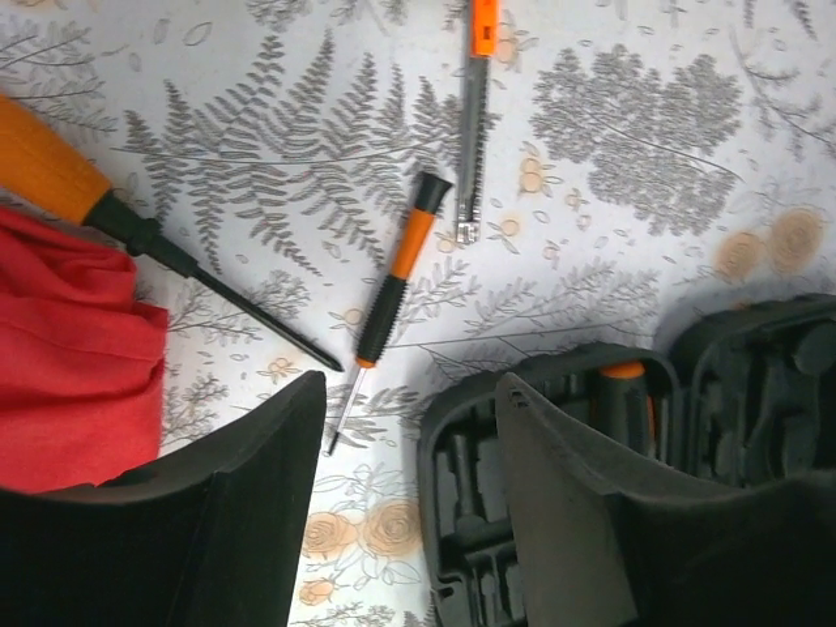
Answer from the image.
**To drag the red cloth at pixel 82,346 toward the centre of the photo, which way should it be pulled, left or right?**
right

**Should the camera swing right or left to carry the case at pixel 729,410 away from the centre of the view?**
left

